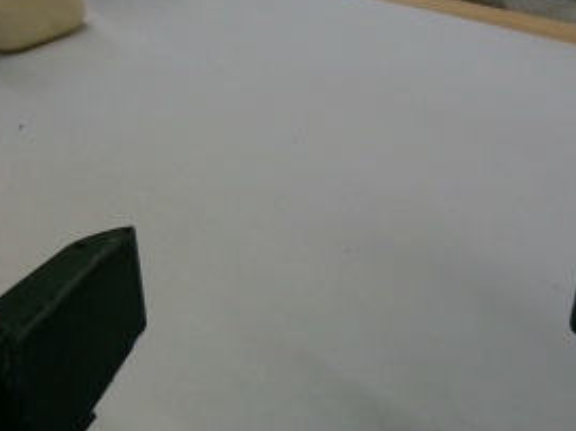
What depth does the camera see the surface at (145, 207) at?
22.6 cm
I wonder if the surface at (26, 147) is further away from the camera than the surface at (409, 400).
yes
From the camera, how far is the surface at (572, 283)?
17.7 cm
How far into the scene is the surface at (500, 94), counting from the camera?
28.0 cm
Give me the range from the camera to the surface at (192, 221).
21.6 cm
